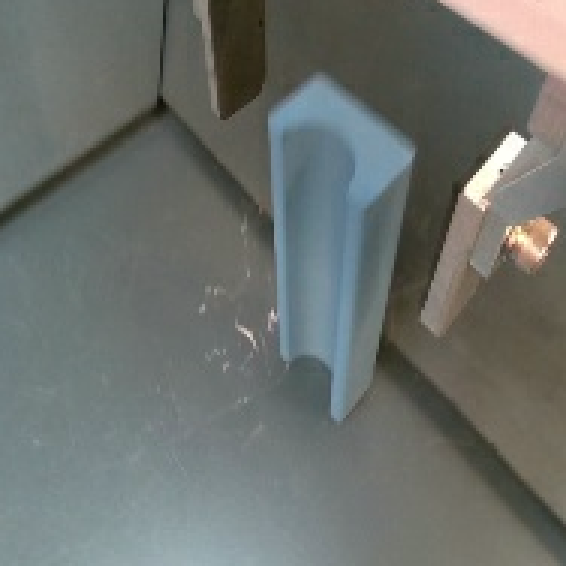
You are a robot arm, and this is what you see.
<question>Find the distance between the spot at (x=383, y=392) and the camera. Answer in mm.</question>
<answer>206 mm</answer>
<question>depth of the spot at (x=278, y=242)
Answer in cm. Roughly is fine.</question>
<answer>17 cm</answer>
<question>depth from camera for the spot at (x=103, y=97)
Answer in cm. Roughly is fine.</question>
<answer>27 cm</answer>
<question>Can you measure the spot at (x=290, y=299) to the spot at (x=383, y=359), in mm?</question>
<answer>55 mm</answer>
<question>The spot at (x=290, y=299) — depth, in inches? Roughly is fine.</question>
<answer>7 in</answer>
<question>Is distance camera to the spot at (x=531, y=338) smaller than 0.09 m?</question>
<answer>No</answer>
